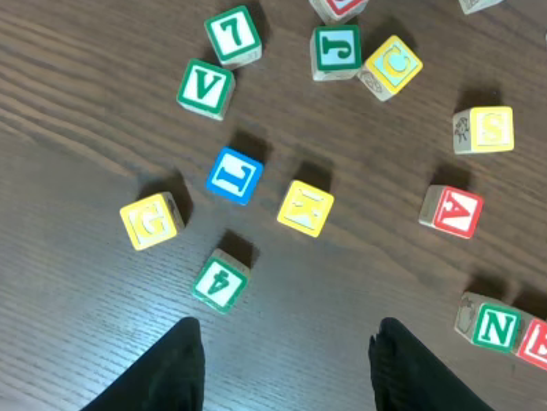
**Quick one: left or right to back the gripper off from the yellow cube @ (303, 213)?**
Left.

**Looking at this image, if the gripper moves 5 in forward, will the fingertips travel beyond the yellow cube @ (303, 213)?**
No.

